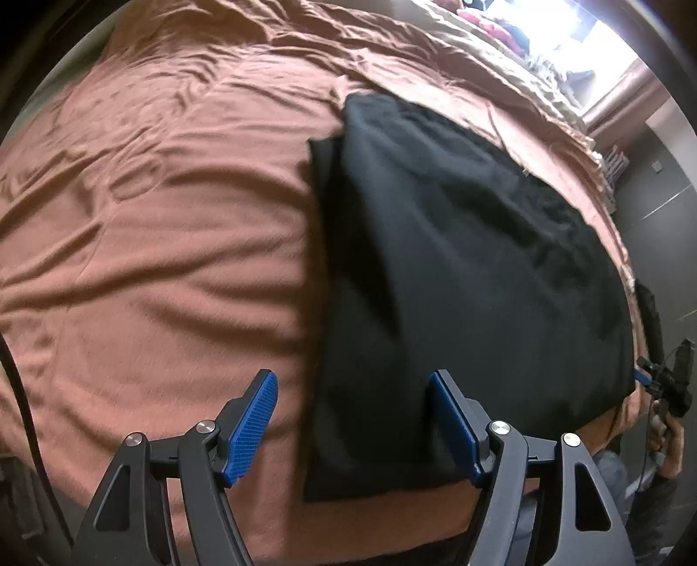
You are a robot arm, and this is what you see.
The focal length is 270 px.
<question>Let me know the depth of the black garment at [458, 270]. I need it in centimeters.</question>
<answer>Around 16.8 centimeters</answer>
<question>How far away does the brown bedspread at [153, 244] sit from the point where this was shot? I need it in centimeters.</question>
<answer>Around 13.8 centimeters</answer>
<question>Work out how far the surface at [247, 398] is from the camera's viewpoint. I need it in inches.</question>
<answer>Around 3.6 inches</answer>
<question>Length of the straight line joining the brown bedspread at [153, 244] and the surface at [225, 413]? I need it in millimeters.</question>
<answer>Around 128 millimeters</answer>
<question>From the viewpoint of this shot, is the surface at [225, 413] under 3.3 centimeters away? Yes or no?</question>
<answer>No</answer>
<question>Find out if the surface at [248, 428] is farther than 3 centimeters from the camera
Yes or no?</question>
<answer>Yes</answer>
